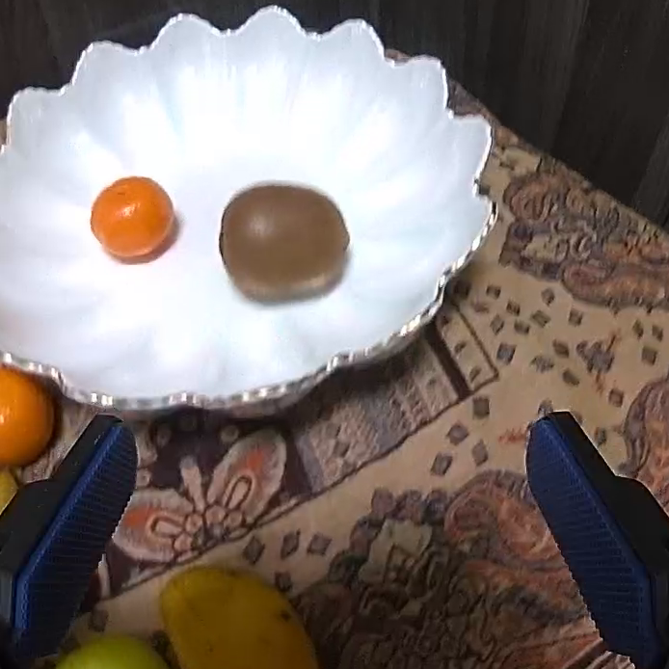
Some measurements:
Input: gripper aperture needed for the small glossy orange mandarin at <131, 214>? (Unit: centimeters) Roughly is fine. Reply in plain English.
Output: 5 cm
Input: Work out which of the white scalloped bowl and the small glossy orange mandarin at <131, 214> is closer to the camera. Reply in plain English.
Output: The small glossy orange mandarin is the nearer one.
